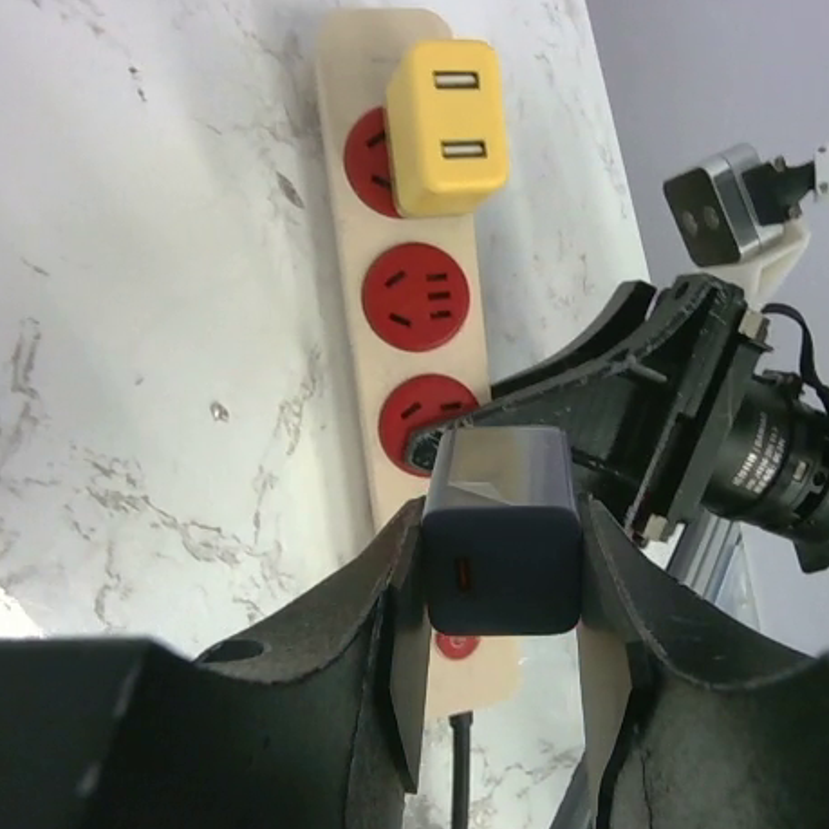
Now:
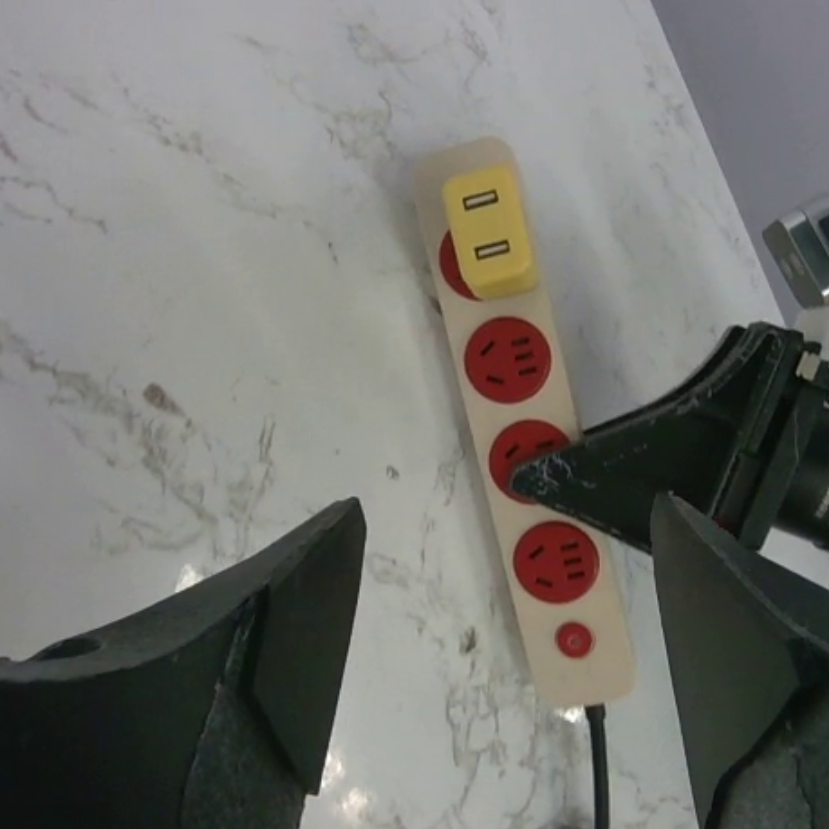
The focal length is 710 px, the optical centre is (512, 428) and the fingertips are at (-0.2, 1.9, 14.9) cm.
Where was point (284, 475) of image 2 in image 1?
[55, 413]
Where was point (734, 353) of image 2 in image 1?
[668, 306]
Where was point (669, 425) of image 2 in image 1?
[599, 385]
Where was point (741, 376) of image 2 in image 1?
[682, 332]
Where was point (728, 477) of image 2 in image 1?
[665, 443]
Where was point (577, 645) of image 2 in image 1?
[460, 646]
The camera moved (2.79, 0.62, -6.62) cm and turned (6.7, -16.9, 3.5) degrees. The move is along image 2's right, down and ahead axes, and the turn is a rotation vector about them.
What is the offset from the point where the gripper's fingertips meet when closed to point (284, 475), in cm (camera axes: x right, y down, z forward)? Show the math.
Same point in image 1: (55, 413)
Lens distortion: small
Without the rotation = (55, 413) rotated by (-6.7, 16.9, -3.5) degrees = (311, 512)
Shift in y = 512 - 475 = 37 px
Pixels from centre = 512 - 428 = 84 px
Depth = (focal length · move down - pixels from centre · move ahead) / shift = (710 · 0.62 - 84 · (-6.62)) / 37 = (440.2 - (-556.08)) / 37 = 996.28 / 37 = 26.9 cm
Right of the camera = (x - centre x) · depth / focal length = (284 - 512) · 26.9 / 710 = -8.6 cm
Down from the camera = (y - centre y) · depth / focal length = (475 - 428) · 26.9 / 710 = 1.8 cm
From the fingertips = (right, down, depth) - fingertips = (-8.6, 1.8, 26.9) - (-0.2, 1.9, 14.9) = (-8.4, -0.1, 12.0) cm
Between the fingers? no
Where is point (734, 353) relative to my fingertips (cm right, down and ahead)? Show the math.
Same point in image 1: (668, 306)
Lens distortion: small
Without the rotation = (668, 306) rotated by (-6.7, 16.9, -3.5) degrees = (900, 364)
Shift in x = 900 - 734 = 166 px
Pixels from centre = 900 - 512 = 388 px
Depth = (focal length · move right - pixels from centre · move ahead) / shift = (710 · 2.79 - 388 · (-6.62)) / 166 = (1980.9 - (-2568.56)) / 166 = 4549.46 / 166 = 27.4 cm
Right of the camera = (x - centre x) · depth / focal length = (734 - 512) · 27.4 / 710 = 8.6 cm
Down from the camera = (y - centre y) · depth / focal length = (353 - 428) · 27.4 / 710 = -2.9 cm
From the fingertips = (right, down, depth) - fingertips = (8.6, -2.9, 27.4) - (-0.2, 1.9, 14.9) = (8.8, -4.8, 12.5) cm
Between the fingers? no
